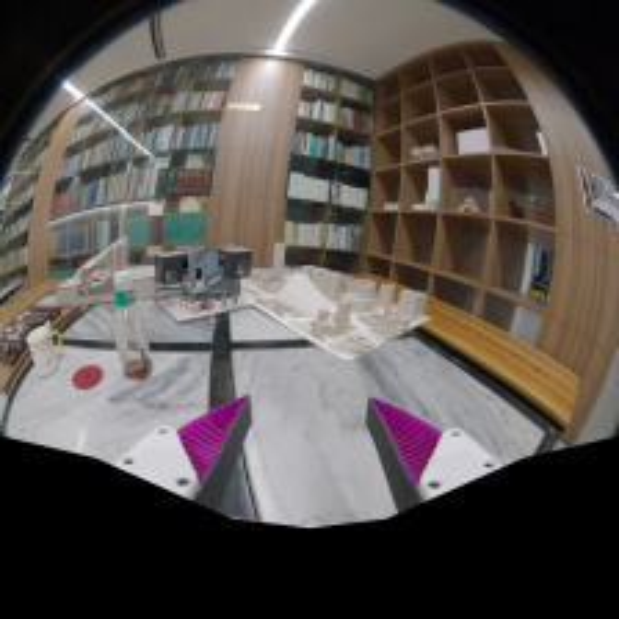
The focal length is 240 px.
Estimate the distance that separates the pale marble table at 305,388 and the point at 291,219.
roughly 252.4cm
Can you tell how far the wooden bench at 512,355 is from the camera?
It's roughly 78.2cm from the lens.
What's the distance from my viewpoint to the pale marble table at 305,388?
About 43.9cm from the camera.
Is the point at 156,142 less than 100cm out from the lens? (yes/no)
No
